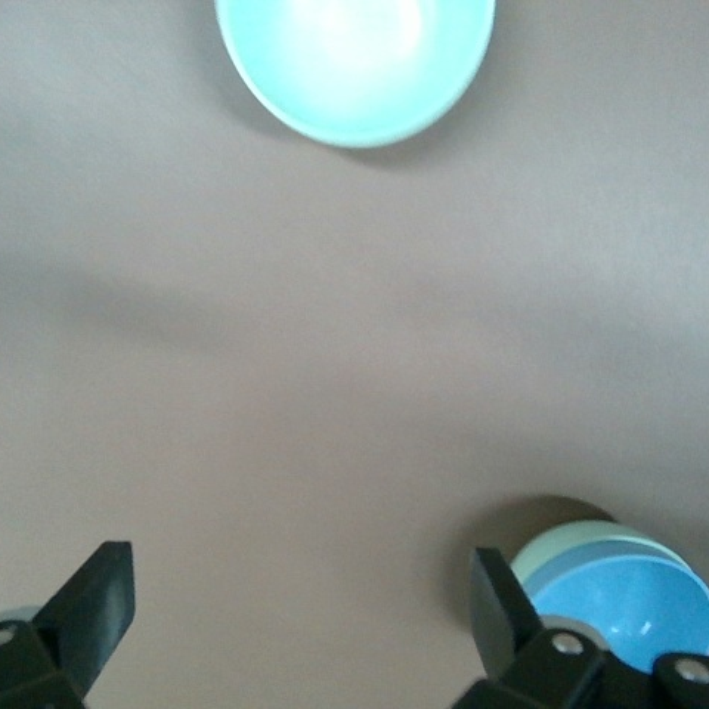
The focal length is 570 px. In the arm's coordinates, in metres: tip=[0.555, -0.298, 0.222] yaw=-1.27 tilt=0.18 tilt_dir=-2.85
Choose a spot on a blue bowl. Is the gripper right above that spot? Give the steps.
Blue bowl: at (628, 616)
Going straight down, the gripper lands at: (323, 363)
Offset right in the picture ≈ 0.217 m
Offset up in the picture ≈ -0.189 m
Picture right, in the arm's axes = (cos(yaw), sin(yaw)) = (cos(-1.27), sin(-1.27)) = (0.296, -0.955)
Picture up, in the arm's axes = (-sin(yaw), cos(yaw)) = (0.955, 0.296)
Move = offset right * picture right + offset up * picture up = 0.217 * (0.296, -0.955) + (-0.189) * (0.955, 0.296) = (-0.116, -0.263) m
Goal = tip + move = (0.555, -0.298) + (-0.116, -0.263) = (0.439, -0.561) m
Length of the move = sqrt((-0.116)^2 + (-0.263)^2) = 0.287 m
Lined up (within 0.02 m)? 0.287 >= 0.02, so no
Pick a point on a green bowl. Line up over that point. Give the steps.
Green bowl: at (563, 545)
Going straight down, the gripper lands at: (323, 363)
Offset right in the picture ≈ 0.154 m
Offset up in the picture ≈ -0.113 m
Picture right, in the arm's axes = (cos(yaw), sin(yaw)) = (cos(-1.27), sin(-1.27)) = (0.296, -0.955)
Picture up, in the arm's axes = (-sin(yaw), cos(yaw)) = (0.955, 0.296)
Move = offset right * picture right + offset up * picture up = 0.154 * (0.296, -0.955) + (-0.113) * (0.955, 0.296) = (-0.062, -0.181) m
Goal = tip + move = (0.555, -0.298) + (-0.062, -0.181) = (0.493, -0.479) m
Length of the move = sqrt((-0.062)^2 + (-0.181)^2) = 0.191 m
Lined up to begin with (within 0.02 m)? 0.191 >= 0.02, so no
